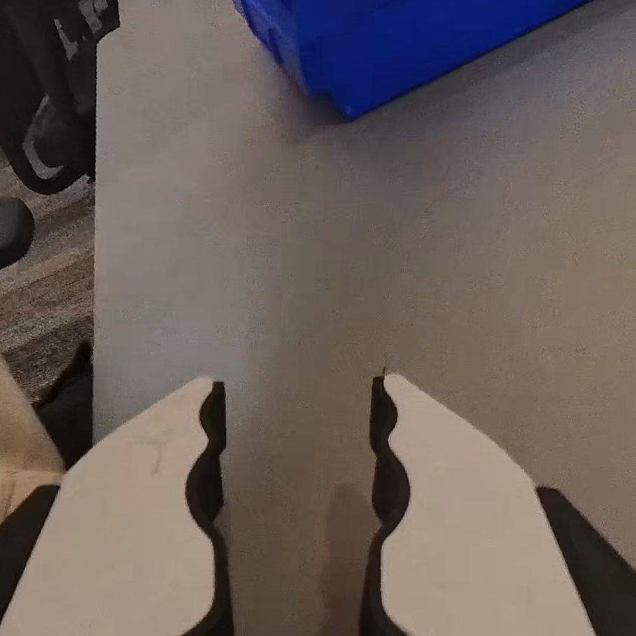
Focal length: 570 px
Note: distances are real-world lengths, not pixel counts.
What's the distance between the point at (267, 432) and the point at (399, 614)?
15.8 cm
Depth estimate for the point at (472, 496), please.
8.7 cm
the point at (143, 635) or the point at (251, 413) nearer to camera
The point at (143, 635)
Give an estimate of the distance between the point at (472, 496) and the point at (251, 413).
15.3 cm
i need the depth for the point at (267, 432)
22.0 cm
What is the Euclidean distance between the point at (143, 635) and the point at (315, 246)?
24.7 cm
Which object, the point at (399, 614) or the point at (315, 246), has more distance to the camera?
The point at (315, 246)
